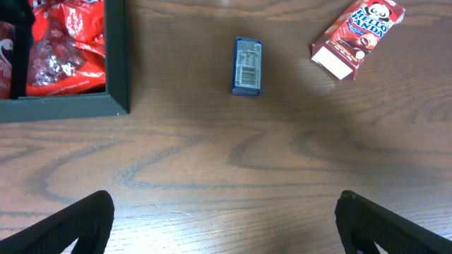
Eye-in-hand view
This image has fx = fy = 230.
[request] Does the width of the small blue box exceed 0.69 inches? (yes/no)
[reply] Yes.
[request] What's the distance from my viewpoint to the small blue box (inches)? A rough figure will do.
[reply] 12
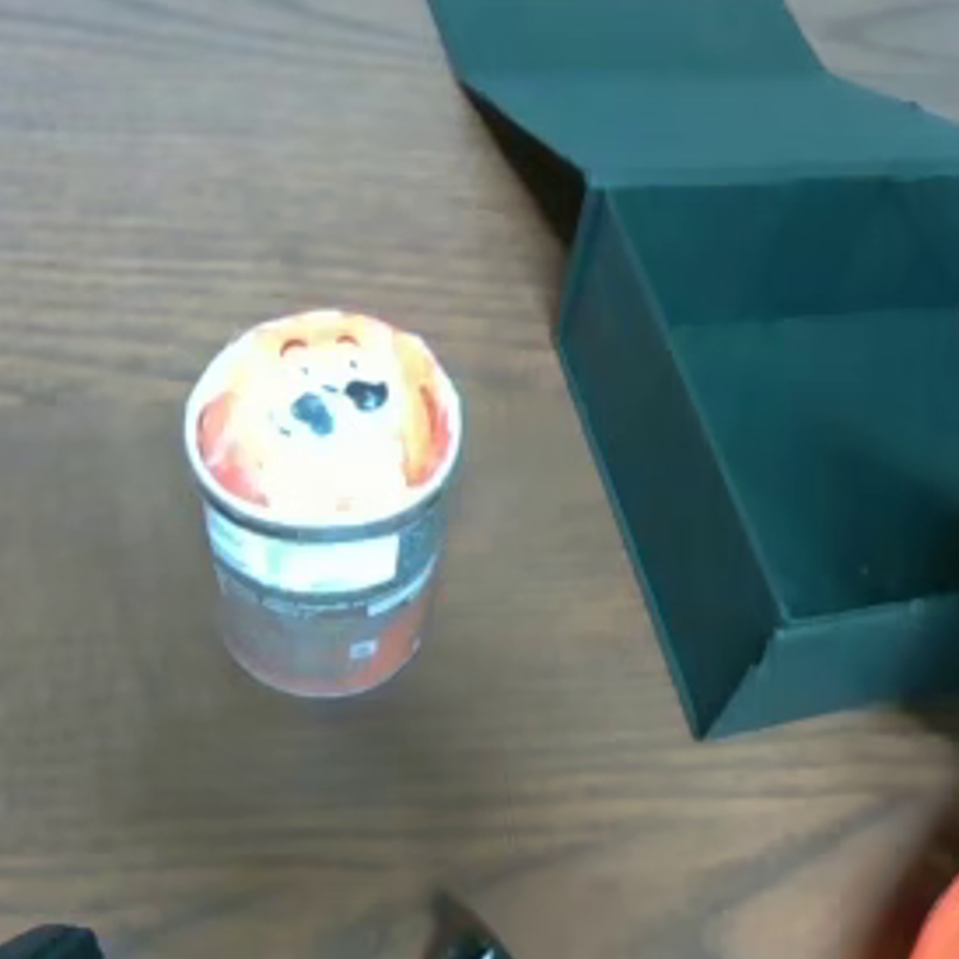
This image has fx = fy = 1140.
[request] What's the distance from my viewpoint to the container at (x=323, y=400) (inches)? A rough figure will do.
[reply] 12
